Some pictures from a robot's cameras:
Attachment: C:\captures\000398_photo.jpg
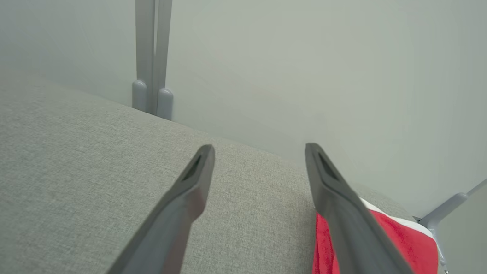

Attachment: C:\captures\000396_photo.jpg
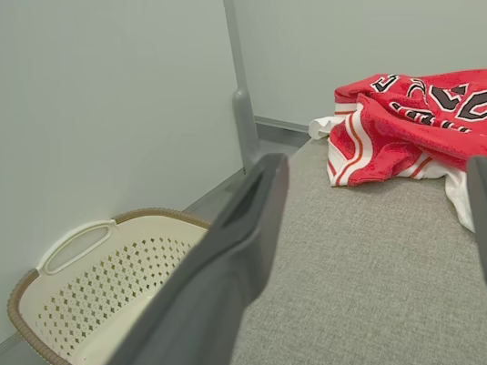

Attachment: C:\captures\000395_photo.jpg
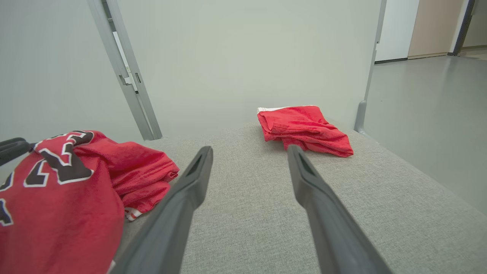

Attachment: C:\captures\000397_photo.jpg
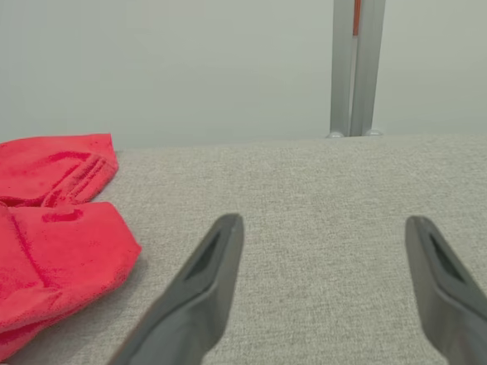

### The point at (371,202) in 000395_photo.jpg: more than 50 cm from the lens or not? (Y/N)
N

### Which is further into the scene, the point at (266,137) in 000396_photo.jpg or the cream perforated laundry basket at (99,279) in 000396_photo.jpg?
The point at (266,137) in 000396_photo.jpg

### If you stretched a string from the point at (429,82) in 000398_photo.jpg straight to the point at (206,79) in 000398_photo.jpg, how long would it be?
Approximately 51.5 cm

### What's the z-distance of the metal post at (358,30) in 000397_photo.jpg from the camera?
Approximately 61.3 cm

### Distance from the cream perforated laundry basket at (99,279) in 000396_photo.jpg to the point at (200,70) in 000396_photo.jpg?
Approximately 36.4 cm

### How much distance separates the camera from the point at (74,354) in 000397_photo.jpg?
Approximately 19.1 cm

